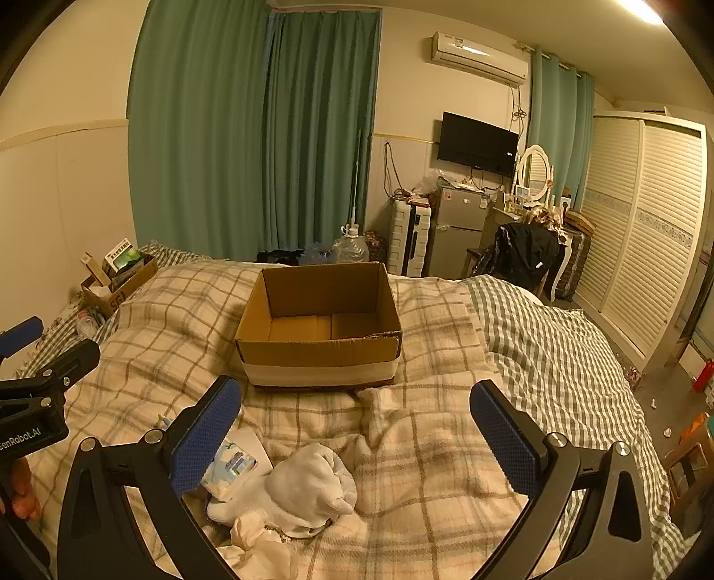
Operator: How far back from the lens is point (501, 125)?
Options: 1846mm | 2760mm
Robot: 1846mm
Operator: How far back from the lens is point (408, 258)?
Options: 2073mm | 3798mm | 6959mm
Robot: 2073mm
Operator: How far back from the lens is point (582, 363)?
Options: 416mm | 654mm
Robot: 416mm
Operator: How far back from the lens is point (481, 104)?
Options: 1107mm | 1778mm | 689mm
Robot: 1778mm
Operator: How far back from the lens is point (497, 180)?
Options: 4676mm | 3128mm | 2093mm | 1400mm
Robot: 2093mm
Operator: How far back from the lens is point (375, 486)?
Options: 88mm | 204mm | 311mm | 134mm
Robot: 204mm
